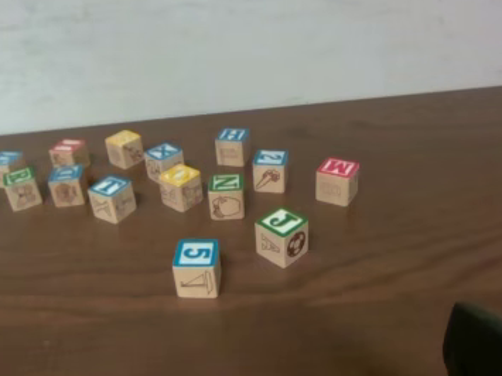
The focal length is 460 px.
[request] How far past the fingertips, in the pointing direction, is the yellow-topped cube at 180,180?
[reply] 31.5 cm
[request] How far across, left or right, is the yellow-topped cube at 180,180 from the jaws?
[reply] left: 2.2 cm
